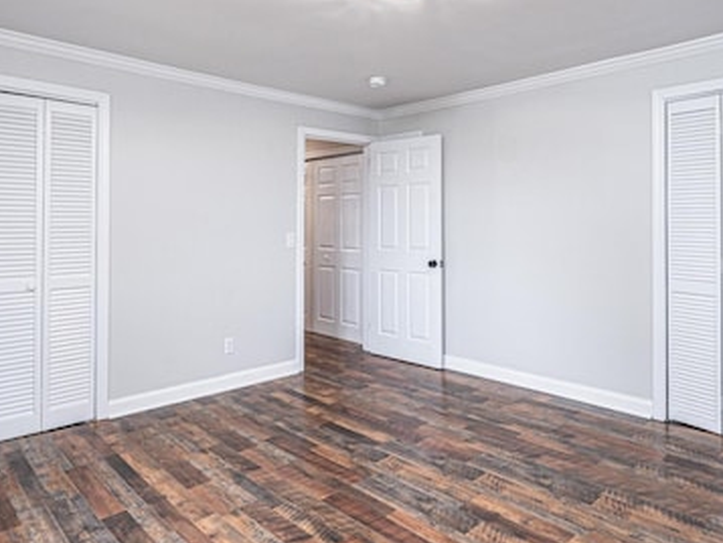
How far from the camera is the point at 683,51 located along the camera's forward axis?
136 inches

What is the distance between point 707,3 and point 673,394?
2.41 meters

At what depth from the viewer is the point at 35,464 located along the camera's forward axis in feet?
10.5

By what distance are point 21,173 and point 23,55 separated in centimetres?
73

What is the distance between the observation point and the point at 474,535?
246 cm

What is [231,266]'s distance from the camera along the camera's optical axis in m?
4.53

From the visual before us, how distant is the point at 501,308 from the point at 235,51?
287 cm

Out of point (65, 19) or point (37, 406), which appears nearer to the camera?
point (65, 19)

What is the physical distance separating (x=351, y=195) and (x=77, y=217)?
307 cm

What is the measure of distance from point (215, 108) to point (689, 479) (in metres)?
3.92

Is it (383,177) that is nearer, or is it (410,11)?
(410,11)

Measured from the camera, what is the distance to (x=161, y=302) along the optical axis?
4148 mm

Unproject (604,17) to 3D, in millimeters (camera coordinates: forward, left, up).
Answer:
(2962, -1351, 1419)

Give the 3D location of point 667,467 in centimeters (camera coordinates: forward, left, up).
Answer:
(311, -165, -104)

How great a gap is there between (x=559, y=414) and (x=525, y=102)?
7.77ft

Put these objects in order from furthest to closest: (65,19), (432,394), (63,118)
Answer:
(432,394) > (63,118) > (65,19)

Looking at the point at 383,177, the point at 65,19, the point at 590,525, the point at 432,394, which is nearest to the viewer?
the point at 590,525

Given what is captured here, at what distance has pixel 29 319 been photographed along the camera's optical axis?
3.57 m

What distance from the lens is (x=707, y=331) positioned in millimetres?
3559

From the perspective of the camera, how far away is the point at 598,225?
4.00 metres

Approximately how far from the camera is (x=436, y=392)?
4446mm

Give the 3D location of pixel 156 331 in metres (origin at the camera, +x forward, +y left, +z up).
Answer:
(4.14, 1.48, -0.41)

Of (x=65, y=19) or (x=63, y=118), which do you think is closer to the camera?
(x=65, y=19)
